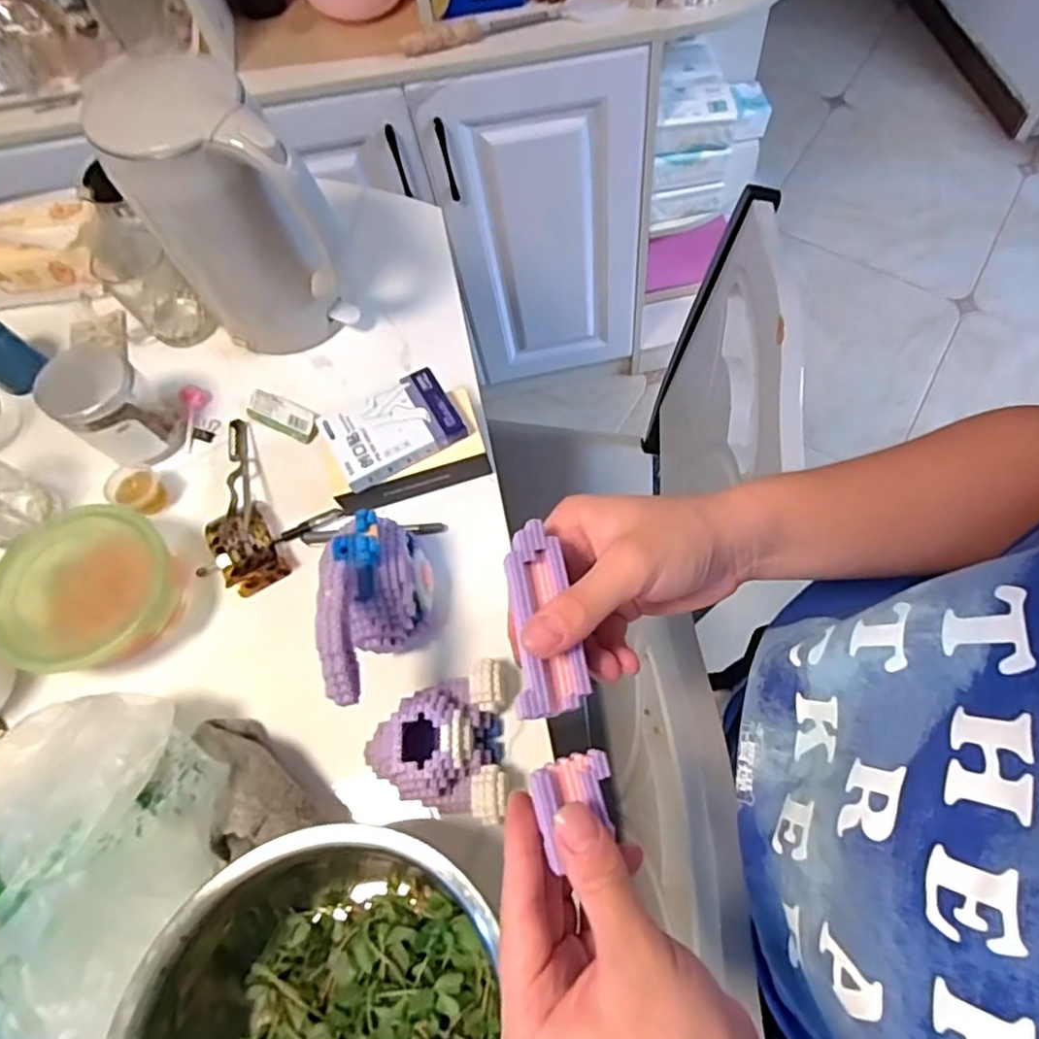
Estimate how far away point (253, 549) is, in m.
0.599
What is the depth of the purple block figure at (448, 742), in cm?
52.7
